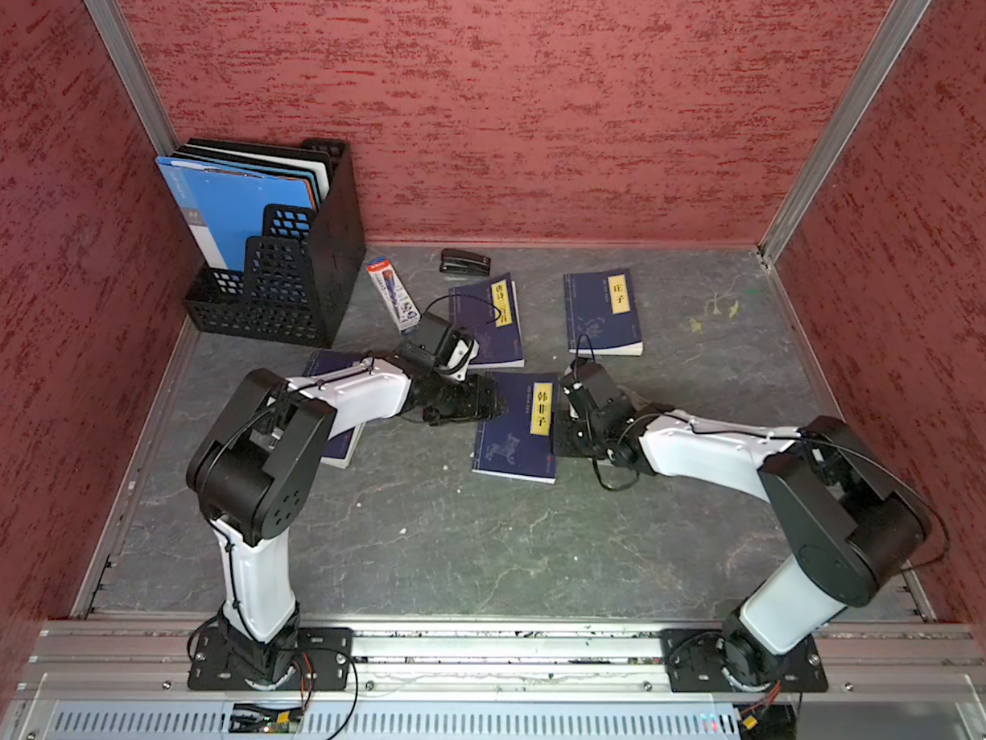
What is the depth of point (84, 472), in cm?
86.1
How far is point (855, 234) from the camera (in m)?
1.012
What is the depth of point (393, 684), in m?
0.745
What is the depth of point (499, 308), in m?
1.098
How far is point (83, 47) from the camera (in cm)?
85.0
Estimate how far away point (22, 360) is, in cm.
73.7
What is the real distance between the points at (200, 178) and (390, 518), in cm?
59.5
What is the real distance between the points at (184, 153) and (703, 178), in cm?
92.9
